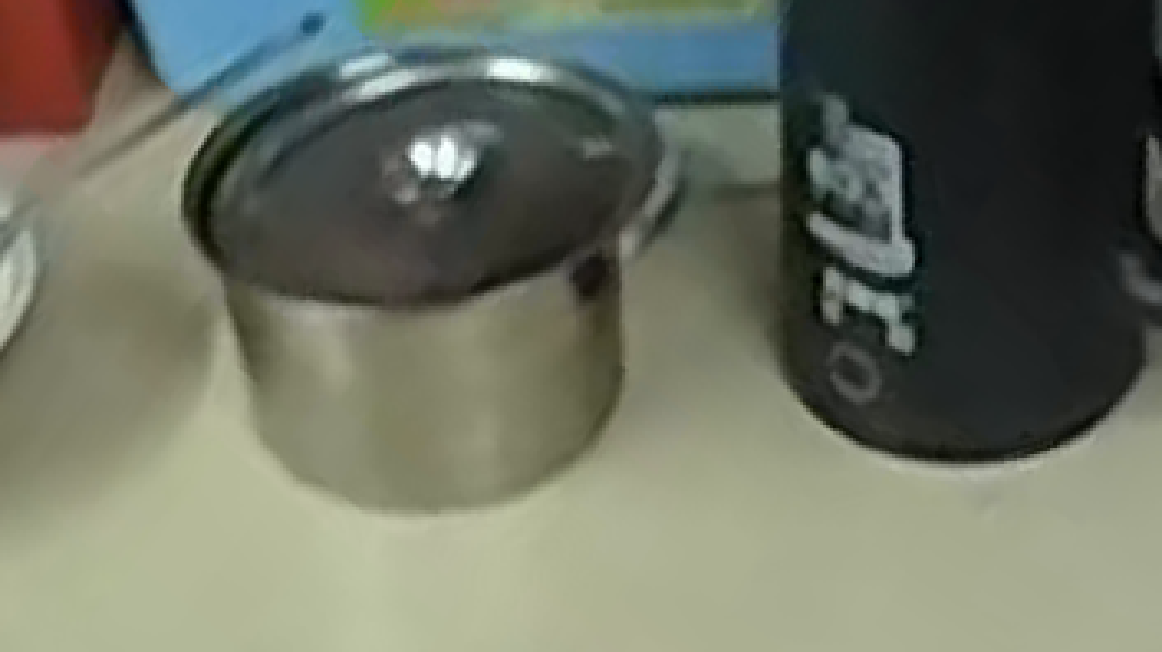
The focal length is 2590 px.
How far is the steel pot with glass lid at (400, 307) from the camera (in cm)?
104.7
